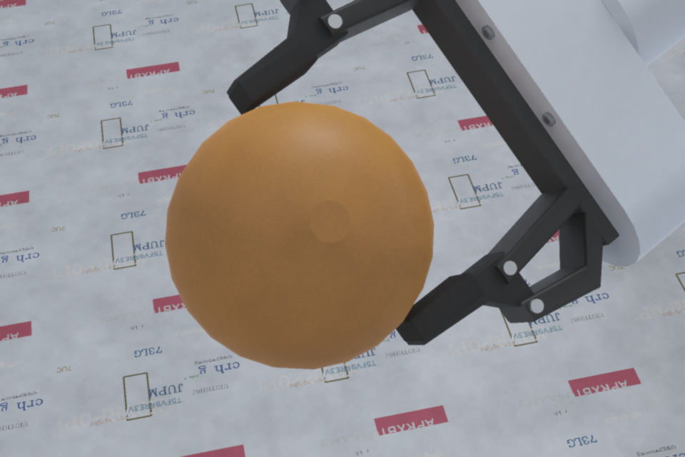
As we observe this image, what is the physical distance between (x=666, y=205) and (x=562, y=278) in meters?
0.041

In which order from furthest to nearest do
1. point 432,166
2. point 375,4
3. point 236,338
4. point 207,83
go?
point 207,83
point 432,166
point 375,4
point 236,338

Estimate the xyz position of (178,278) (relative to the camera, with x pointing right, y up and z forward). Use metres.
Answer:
(-0.048, -0.015, 0.313)

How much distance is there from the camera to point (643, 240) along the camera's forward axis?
1.139 feet

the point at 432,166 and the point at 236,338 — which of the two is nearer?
the point at 236,338

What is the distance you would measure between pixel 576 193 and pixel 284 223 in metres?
0.110

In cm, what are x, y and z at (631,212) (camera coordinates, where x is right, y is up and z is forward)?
(9.2, 0.5, 34.2)

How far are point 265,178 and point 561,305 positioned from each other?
111 millimetres

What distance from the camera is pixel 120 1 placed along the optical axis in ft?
6.258

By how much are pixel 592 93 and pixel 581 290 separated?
0.208ft

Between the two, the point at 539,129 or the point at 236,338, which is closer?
the point at 236,338

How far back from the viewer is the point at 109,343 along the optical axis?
1.400 meters

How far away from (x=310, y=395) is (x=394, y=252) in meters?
1.056

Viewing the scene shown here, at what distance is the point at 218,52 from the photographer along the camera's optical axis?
1803 mm

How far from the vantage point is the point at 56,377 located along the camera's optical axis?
4.482 ft

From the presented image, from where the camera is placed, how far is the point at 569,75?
341mm

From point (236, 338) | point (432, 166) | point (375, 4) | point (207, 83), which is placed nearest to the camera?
point (236, 338)

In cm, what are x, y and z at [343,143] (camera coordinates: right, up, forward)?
(0.0, 2.4, 30.3)

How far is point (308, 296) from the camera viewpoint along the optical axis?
29.4 centimetres

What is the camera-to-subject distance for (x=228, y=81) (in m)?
1.751

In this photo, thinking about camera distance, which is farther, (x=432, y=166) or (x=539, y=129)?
(x=432, y=166)

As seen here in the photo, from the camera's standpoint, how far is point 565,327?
139.8cm

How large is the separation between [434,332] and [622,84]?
10.1cm
